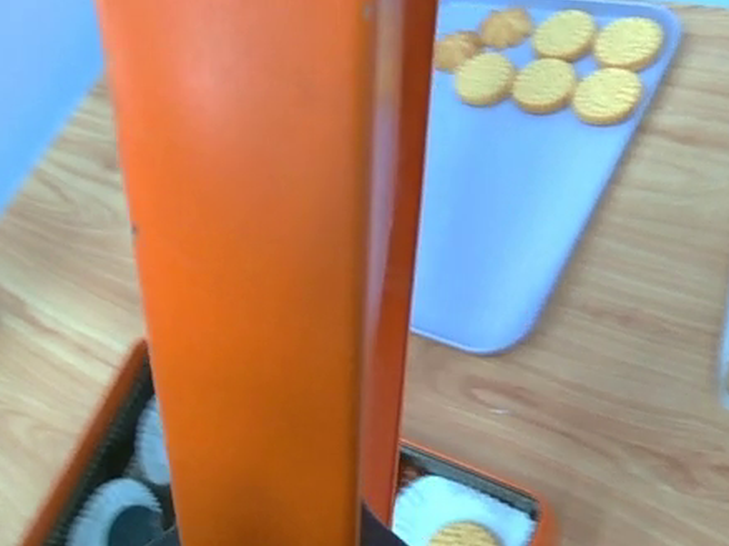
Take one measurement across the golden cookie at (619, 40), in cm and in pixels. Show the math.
Real size ≈ 4.8 cm
Edge pixels: (596, 37), (662, 48)
Apparent size = √((662 − 596)² + (48 − 37)²) = 67 px
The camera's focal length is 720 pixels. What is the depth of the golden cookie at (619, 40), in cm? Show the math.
Depth = focal length × real size / apparent size = 720 × 4.8 / 67 = 51.6 cm
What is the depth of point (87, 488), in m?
0.528
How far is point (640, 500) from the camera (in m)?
0.414
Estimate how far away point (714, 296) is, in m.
0.443
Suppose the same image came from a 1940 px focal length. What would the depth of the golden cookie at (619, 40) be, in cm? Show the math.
Depth = focal length × real size / apparent size = 1940 × 4.8 / 67 = 139.0 cm
